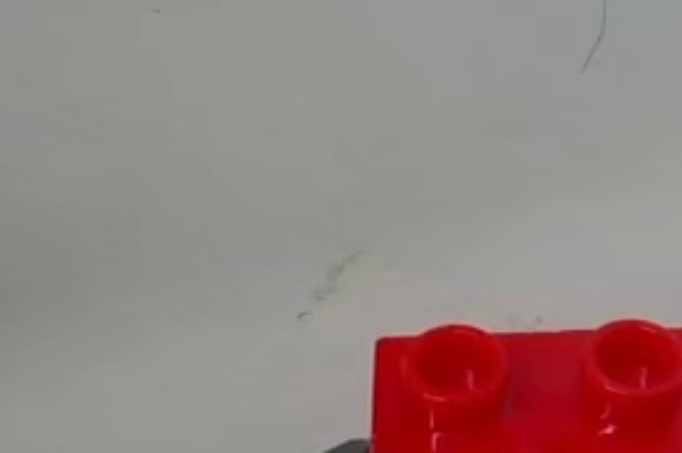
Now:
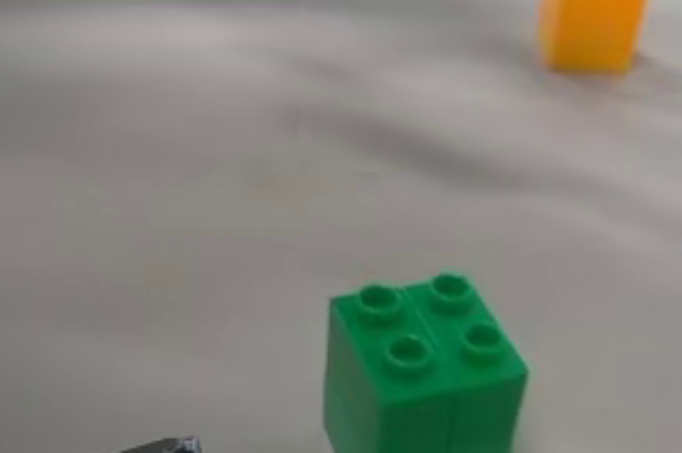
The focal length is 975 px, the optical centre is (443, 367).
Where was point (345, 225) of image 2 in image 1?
out of view
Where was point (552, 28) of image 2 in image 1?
out of view
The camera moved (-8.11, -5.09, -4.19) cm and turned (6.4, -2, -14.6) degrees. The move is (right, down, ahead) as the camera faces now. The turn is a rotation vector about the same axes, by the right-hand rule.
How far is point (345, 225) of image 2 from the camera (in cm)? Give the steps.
Same point in image 1: out of view, so can't triangulate
Depth ≈ 26.2 cm
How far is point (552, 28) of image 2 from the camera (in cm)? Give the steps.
Same point in image 1: out of view, so can't triangulate
Depth ≈ 33.6 cm
